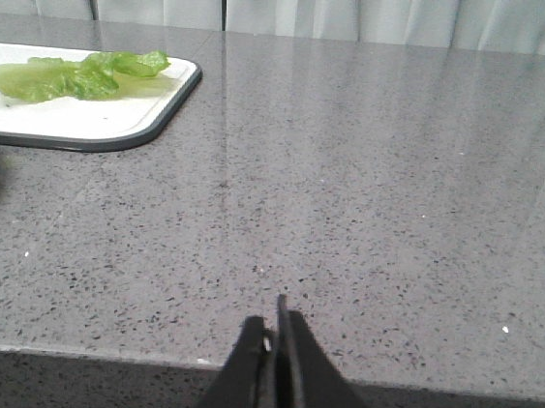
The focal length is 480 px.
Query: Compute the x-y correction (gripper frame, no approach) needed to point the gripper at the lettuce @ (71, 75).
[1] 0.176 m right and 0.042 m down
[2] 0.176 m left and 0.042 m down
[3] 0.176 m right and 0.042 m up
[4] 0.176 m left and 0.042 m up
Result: 4
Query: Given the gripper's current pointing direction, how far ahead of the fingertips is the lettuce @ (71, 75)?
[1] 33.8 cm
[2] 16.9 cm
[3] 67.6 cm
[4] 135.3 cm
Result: 1
